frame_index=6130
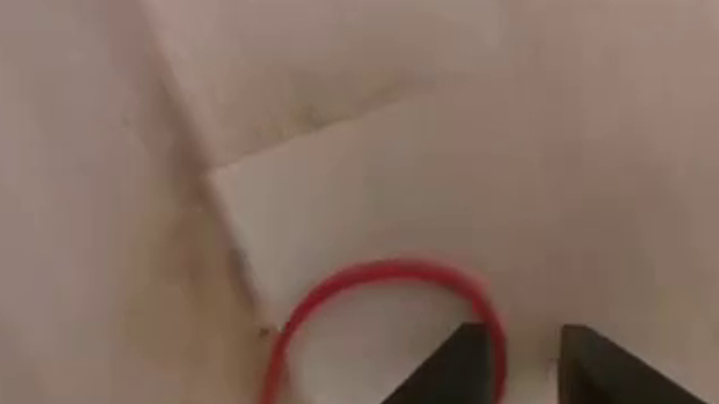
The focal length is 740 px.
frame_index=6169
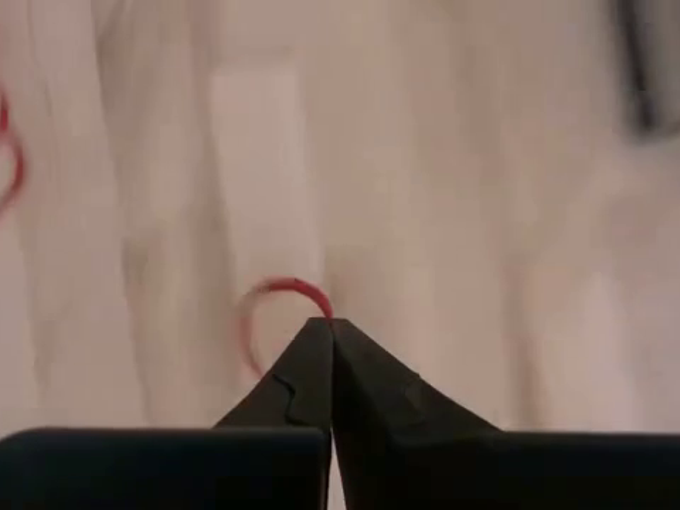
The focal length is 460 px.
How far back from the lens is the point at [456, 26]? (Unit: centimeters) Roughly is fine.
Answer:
23
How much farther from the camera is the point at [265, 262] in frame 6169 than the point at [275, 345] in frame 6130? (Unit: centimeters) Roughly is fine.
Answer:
10
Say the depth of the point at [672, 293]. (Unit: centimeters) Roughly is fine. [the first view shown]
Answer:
10
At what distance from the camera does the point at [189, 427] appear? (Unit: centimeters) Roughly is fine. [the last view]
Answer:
20
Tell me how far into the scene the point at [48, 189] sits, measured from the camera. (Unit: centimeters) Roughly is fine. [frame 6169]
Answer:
20
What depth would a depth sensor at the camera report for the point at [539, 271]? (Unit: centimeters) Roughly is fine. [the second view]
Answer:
23
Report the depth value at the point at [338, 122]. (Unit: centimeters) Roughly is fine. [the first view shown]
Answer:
11
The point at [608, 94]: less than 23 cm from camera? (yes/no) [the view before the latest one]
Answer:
yes
